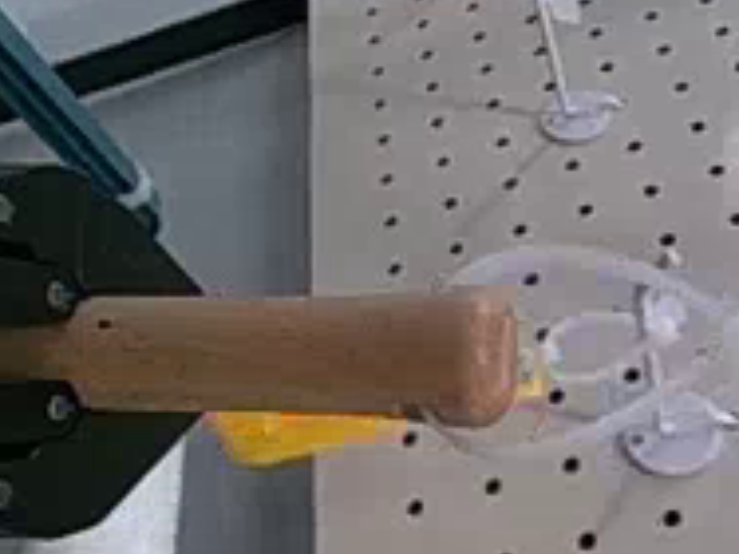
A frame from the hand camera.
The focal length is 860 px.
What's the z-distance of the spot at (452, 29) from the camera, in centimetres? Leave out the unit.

48

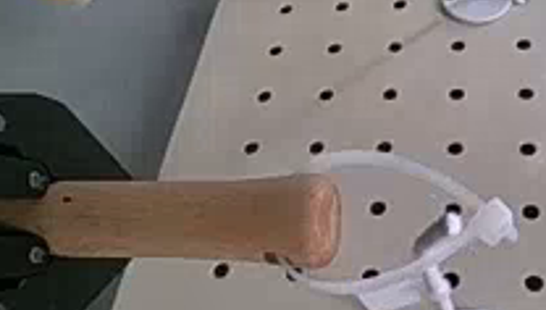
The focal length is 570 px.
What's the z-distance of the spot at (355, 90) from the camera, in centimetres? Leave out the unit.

26

